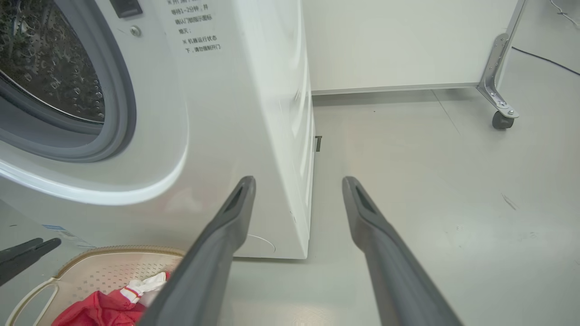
Not the pixel distance, the real one: how far is the spot at x=148, y=265 from the steel drum at x=50, y=68?
A. 44.9 cm
B. 24.1 cm
Answer: A. 44.9 cm
What is the distance between the camera and the steel drum at x=50, y=68?
A. 22.5 cm
B. 42.7 cm
Answer: B. 42.7 cm
Distance from camera: which is greater, the spot at x=370, y=67 or the spot at x=117, y=280?
A. the spot at x=370, y=67
B. the spot at x=117, y=280
Answer: A. the spot at x=370, y=67
The spot at x=219, y=86 or the spot at x=432, y=267, which one's closer?
A. the spot at x=219, y=86
B. the spot at x=432, y=267
Answer: A. the spot at x=219, y=86
Looking at this photo, what's the depth of the spot at x=116, y=301?
A. 49.6 cm
B. 29.6 cm
Answer: B. 29.6 cm
Okay, the spot at x=148, y=265 versus the spot at x=264, y=56: which one's closer to the camera?
A. the spot at x=148, y=265
B. the spot at x=264, y=56
Answer: B. the spot at x=264, y=56
So how far is the spot at x=117, y=280 from the spot at x=264, y=56?
A. 32.8 cm
B. 50.2 cm
C. 76.8 cm
Answer: B. 50.2 cm
